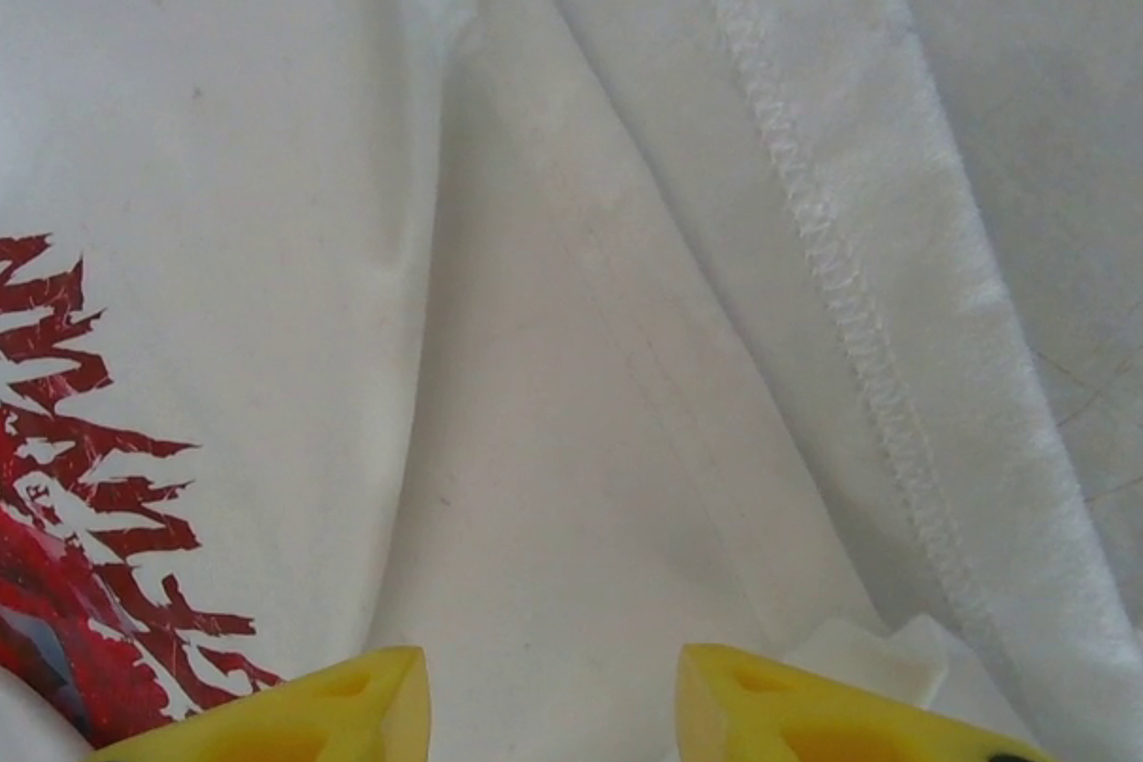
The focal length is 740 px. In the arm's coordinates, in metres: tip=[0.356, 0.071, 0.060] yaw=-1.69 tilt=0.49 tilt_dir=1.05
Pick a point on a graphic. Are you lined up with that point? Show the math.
Graphic: at (42, 585)
Going straight down, the gripper lands at: (665, 531)
Gap right in the image ≈ -0.214 m
Gap up in the image ≈ -0.063 m
Image right, in the arm's axes = (cos(yaw), sin(yaw)) = (cos(-1.69), sin(-1.69)) = (-0.119, -0.993)
Image up, in the arm's axes = (-sin(yaw), cos(yaw)) = (0.993, -0.119)
Move = gap right × image right + gap up × image up = -0.214 × (-0.119, -0.993) + (-0.063) × (0.993, -0.119) = (-0.037, 0.220) m
Goal = tip + move = (0.356, 0.071) + (-0.037, 0.220) = (0.319, 0.291) m
Distance to move = √((-0.037)² + 0.220²) = 0.223 m
Lined up (within 0.02 m)? 0.223 ≥ 0.02, so no
